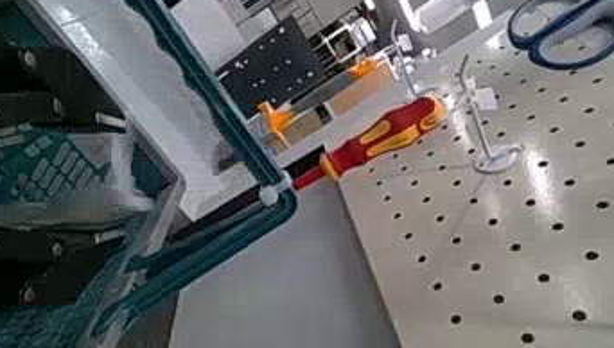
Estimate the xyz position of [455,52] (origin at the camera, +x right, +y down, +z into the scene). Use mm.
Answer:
(192, -158, 517)

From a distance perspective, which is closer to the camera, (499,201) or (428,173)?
(499,201)

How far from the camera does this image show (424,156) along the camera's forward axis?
1.292ft

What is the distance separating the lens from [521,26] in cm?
30.0

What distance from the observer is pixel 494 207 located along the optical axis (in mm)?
301

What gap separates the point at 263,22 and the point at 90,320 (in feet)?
22.009

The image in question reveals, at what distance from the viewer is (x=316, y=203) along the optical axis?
488mm

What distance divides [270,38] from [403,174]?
4351mm

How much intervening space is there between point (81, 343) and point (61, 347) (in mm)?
19

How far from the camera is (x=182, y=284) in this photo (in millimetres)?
199

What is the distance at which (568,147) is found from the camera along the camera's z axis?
30.7 cm

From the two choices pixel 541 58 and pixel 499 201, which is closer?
pixel 541 58

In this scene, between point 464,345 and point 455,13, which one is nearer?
point 464,345

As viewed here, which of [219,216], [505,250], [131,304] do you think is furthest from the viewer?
[219,216]

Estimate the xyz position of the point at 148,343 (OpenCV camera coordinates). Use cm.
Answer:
(-17.6, 18.8, 41.6)

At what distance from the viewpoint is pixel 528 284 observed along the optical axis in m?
0.244

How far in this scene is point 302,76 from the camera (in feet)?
15.386

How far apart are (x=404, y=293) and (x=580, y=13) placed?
228mm

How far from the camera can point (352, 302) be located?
1.126 feet

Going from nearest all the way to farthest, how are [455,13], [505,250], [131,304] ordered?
[131,304]
[505,250]
[455,13]

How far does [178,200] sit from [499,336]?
255 millimetres

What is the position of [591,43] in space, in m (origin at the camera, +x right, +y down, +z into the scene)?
(0.192, -0.088, 0.273)

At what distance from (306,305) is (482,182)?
0.192 metres
